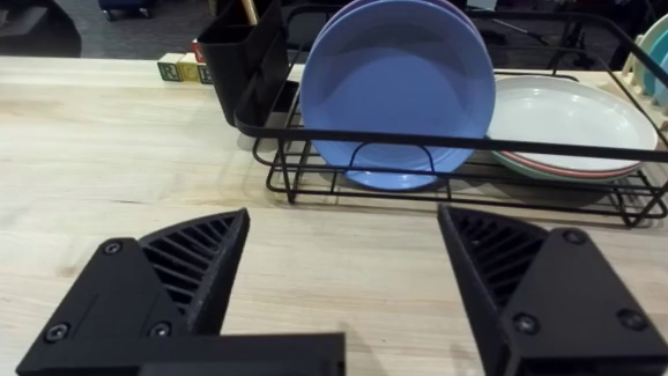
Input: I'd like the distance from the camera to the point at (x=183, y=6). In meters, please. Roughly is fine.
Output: In camera coordinates, the point at (x=183, y=6) has a depth of 3.48 m.
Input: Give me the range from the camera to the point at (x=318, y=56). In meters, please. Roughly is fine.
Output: The point at (x=318, y=56) appears at a camera distance of 0.37 m.
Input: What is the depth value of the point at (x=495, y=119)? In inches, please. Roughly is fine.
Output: The camera is separated from the point at (x=495, y=119) by 18 in.
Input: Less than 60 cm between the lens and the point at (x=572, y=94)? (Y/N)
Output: Y
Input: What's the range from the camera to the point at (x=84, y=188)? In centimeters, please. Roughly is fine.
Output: Seen from the camera, the point at (x=84, y=188) lies at a depth of 44 cm.
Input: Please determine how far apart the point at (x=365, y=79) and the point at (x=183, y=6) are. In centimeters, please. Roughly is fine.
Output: The point at (x=365, y=79) and the point at (x=183, y=6) are 363 cm apart.
